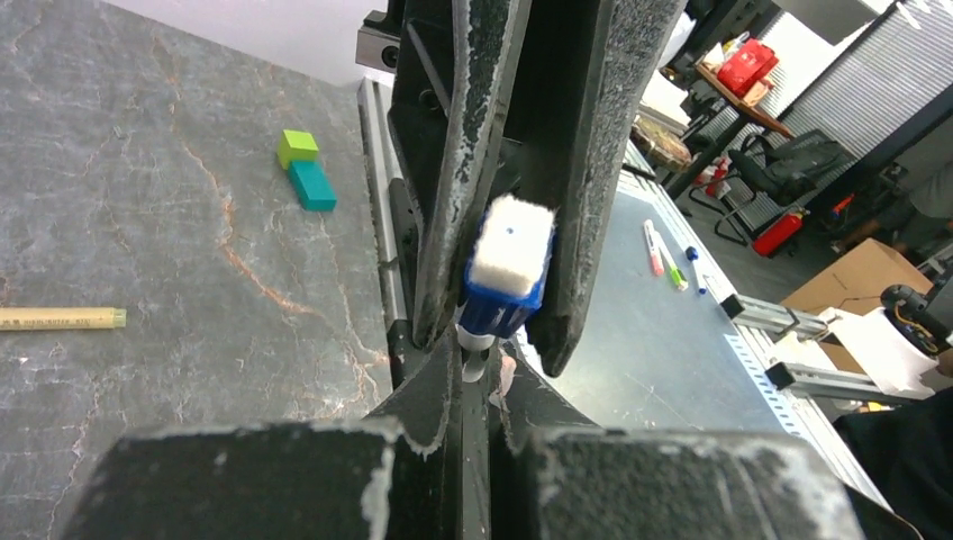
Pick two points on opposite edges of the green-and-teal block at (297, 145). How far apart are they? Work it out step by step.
Real size ~ 3.4 cm
Edge pixels: (276, 152), (315, 140)
Apparent size = sqrt((315 - 276)**2 + (152 - 140)**2) = 41 px
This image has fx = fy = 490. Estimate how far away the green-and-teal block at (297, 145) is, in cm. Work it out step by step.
Distance from the camera = focal length * real size / apparent size = 490 * 3.4 / 41 = 40.6 cm
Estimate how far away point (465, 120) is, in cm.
7.4
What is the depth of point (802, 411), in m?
0.603
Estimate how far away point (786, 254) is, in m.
3.462
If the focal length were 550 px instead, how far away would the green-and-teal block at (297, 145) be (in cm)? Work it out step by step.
Distance from the camera = focal length * real size / apparent size = 550 * 3.4 / 41 = 45.6 cm
